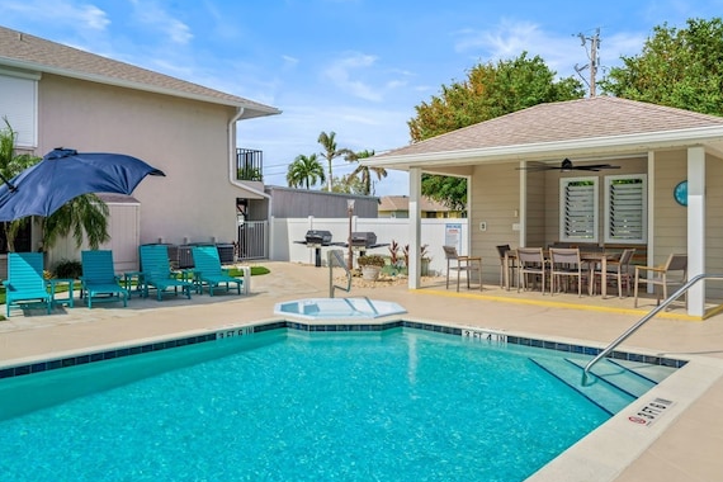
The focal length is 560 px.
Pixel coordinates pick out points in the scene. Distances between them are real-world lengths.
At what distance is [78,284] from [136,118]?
19.4 ft

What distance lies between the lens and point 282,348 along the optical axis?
26.0ft

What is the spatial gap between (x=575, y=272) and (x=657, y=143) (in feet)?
10.6

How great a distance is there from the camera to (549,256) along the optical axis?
37.6 ft

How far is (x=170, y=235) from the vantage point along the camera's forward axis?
678 inches

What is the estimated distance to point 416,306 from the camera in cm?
1015

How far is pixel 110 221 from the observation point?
1495cm

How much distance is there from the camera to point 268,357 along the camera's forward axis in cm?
747

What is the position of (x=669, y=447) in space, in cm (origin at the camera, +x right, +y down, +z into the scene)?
(212, 142, 378)

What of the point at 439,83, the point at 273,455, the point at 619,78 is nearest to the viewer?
the point at 273,455

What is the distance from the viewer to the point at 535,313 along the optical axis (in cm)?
928

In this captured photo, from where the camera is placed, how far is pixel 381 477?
4.10m

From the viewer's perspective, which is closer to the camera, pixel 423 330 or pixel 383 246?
pixel 423 330

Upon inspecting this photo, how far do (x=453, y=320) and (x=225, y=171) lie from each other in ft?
40.6

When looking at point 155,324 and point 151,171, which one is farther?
point 151,171

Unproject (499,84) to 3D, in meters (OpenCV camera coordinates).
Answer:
(5.65, -6.42, 22.79)

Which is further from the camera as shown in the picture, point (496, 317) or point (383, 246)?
point (383, 246)

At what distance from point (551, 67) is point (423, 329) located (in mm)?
19220

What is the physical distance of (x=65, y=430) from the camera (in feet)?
16.5

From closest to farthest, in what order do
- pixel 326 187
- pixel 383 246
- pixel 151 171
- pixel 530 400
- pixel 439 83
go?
pixel 530 400 → pixel 151 171 → pixel 383 246 → pixel 439 83 → pixel 326 187

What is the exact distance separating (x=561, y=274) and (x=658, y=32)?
15864mm

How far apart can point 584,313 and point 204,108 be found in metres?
13.8

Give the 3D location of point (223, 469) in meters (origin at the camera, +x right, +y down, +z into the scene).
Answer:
(-1.04, 1.73, 4.24)
